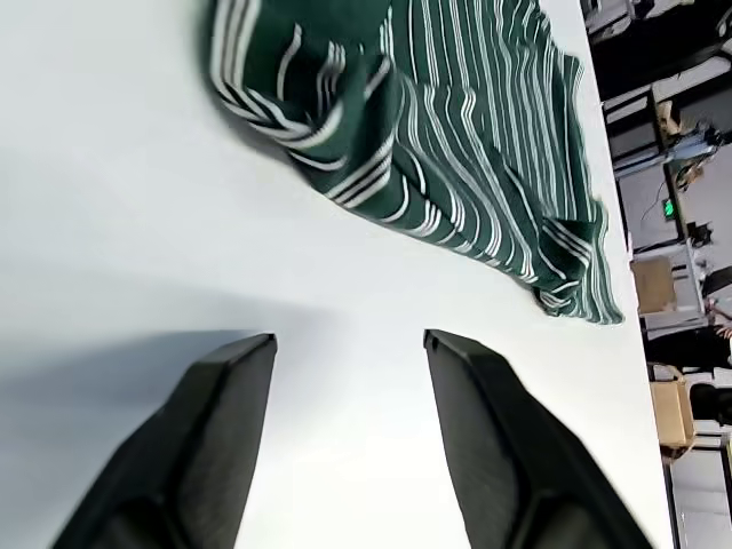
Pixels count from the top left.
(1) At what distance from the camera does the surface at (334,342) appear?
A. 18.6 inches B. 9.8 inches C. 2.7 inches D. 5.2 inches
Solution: D. 5.2 inches
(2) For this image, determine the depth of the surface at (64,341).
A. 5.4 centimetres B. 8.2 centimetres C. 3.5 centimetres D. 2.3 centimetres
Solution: B. 8.2 centimetres
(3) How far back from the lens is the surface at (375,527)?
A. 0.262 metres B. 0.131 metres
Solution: B. 0.131 metres
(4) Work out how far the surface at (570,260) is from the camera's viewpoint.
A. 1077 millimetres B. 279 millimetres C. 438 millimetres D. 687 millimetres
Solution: B. 279 millimetres
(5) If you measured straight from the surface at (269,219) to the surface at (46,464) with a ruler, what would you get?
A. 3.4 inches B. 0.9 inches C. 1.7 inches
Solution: A. 3.4 inches
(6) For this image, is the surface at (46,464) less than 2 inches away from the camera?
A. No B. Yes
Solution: A. No
